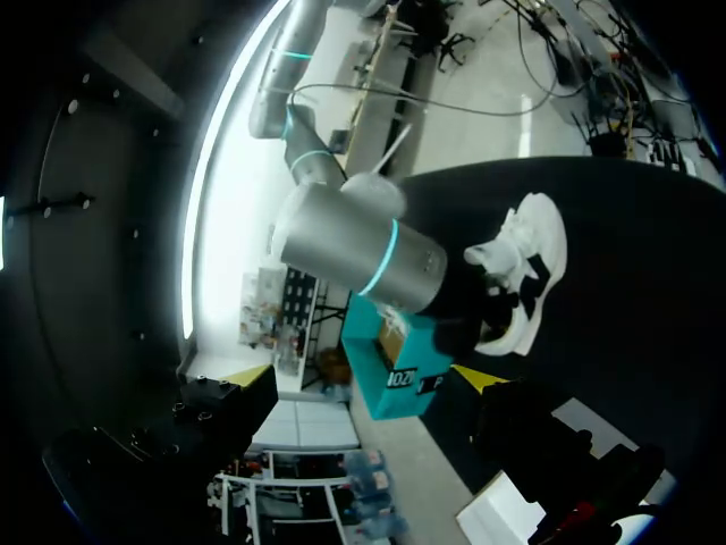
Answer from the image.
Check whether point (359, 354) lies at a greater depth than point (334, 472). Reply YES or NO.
NO
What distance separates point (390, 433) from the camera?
Maybe 2.04 meters.
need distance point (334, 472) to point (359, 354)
Around 2.52 meters, point to point.
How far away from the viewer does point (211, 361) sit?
About 3.13 meters.
